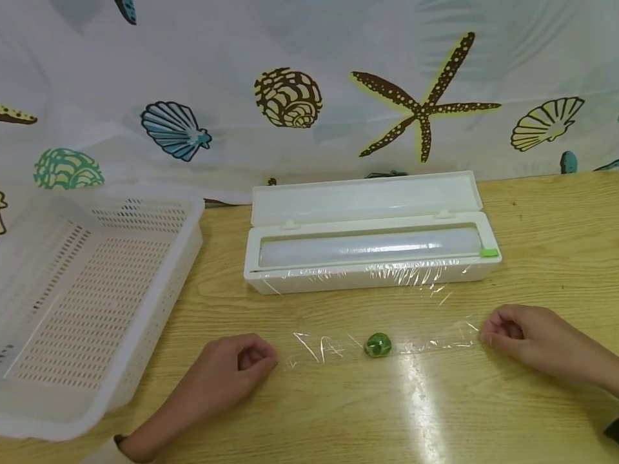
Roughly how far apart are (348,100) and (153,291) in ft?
1.167

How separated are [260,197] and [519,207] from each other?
430 mm

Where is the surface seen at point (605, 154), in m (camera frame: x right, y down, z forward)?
(0.512, -0.149, 0.542)

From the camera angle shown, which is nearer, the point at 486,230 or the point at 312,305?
the point at 486,230

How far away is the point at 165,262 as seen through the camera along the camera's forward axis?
46.6cm

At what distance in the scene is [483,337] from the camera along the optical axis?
432 mm

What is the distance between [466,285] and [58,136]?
613 mm

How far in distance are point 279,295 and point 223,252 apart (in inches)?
5.34

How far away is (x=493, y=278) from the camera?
489 mm

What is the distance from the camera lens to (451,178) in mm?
494

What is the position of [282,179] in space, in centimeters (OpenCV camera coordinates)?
(-4.7, -10.0, 60.1)

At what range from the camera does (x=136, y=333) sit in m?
0.411

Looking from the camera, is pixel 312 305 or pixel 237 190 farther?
pixel 237 190

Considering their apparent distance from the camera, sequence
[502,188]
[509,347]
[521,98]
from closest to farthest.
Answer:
[509,347]
[521,98]
[502,188]

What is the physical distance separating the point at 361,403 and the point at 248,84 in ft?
1.491

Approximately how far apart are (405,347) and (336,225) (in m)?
0.207

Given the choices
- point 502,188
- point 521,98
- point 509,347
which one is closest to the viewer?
point 509,347

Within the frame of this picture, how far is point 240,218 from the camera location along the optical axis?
0.625 meters

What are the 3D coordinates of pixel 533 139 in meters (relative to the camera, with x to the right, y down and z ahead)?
(0.348, -0.159, 0.499)

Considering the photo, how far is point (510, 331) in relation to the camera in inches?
16.81

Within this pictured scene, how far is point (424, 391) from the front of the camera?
419 mm

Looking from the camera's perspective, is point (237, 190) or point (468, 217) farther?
point (237, 190)

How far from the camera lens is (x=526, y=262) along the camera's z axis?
0.497 metres
